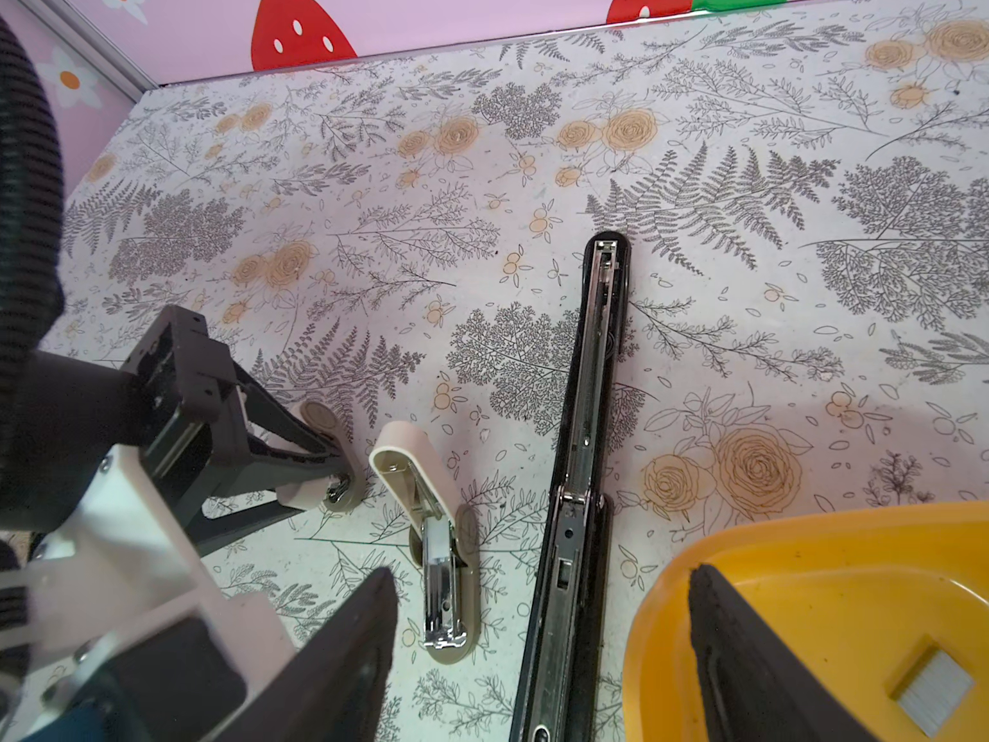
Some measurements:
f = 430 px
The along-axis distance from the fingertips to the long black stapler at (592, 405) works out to 4.6 inches.
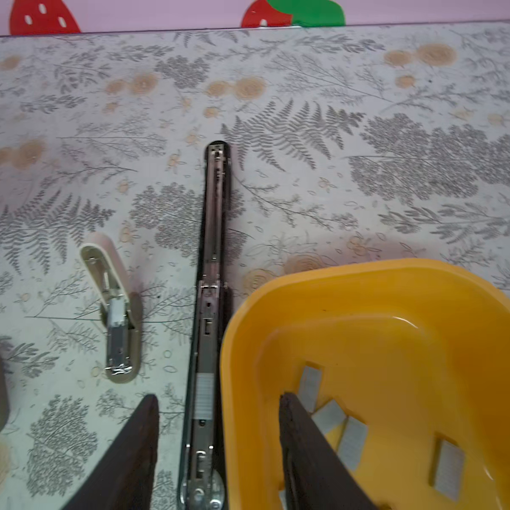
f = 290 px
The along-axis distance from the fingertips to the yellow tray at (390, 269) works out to 3.3 inches.
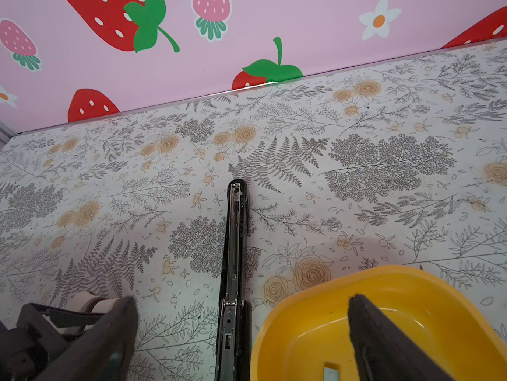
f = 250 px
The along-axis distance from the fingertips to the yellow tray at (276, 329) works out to 2.5 inches.
